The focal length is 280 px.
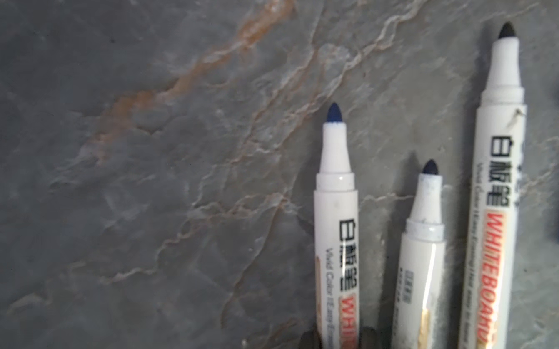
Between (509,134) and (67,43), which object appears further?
(67,43)

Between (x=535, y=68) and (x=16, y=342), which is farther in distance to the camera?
(x=16, y=342)

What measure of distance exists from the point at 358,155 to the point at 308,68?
31 millimetres

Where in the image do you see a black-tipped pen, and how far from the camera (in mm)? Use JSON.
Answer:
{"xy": [489, 224], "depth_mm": 76}

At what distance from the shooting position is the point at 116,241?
0.102 metres

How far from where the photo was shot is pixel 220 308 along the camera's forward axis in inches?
3.90

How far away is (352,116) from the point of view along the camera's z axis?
9.1 centimetres

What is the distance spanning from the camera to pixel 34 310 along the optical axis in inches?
4.16

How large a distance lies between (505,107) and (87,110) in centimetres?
12.8

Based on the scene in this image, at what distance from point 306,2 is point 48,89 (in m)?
0.082

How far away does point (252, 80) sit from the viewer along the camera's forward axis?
0.094m

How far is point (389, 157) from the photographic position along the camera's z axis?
0.295 ft

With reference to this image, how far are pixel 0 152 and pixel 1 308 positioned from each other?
4.7 centimetres

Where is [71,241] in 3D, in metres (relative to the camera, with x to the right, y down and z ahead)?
(-0.064, 0.020, 0.103)

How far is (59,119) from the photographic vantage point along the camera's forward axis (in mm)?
101

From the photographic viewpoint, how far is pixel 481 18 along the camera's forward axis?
0.084 meters

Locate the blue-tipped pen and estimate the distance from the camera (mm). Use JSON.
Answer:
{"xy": [335, 210], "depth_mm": 80}

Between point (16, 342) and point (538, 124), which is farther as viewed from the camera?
point (16, 342)

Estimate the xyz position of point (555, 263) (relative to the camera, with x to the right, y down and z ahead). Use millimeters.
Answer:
(101, 31, 85)
